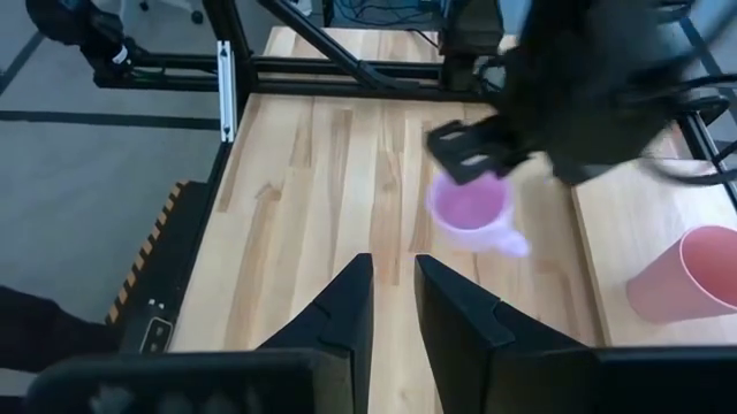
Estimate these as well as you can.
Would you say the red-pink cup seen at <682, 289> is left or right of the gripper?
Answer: For the red-pink cup seen at <682, 289>, it's right.
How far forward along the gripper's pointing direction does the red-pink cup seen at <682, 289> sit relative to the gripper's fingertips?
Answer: Around 7.9 inches to go.
